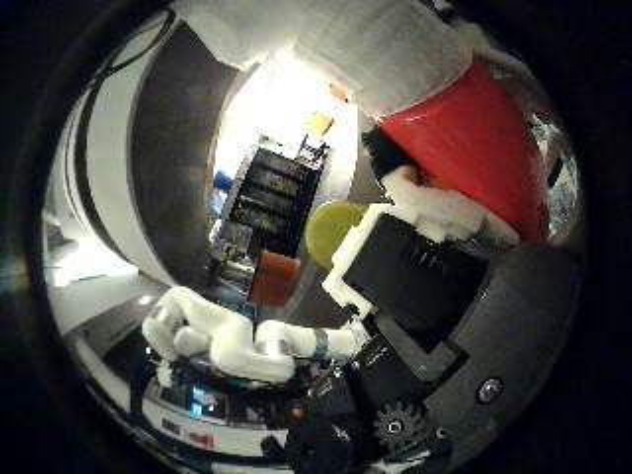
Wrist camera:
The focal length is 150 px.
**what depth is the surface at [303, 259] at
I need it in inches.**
That's 126.2 in.

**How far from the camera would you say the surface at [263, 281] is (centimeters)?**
The camera is 285.1 cm from the surface at [263, 281].

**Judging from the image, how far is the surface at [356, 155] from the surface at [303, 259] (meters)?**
Around 2.363 m.

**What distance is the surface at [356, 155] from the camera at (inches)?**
The camera is 101.1 in from the surface at [356, 155].

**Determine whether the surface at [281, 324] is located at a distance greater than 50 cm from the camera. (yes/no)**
No.

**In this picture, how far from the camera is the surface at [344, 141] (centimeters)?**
Maybe 334.7 cm.

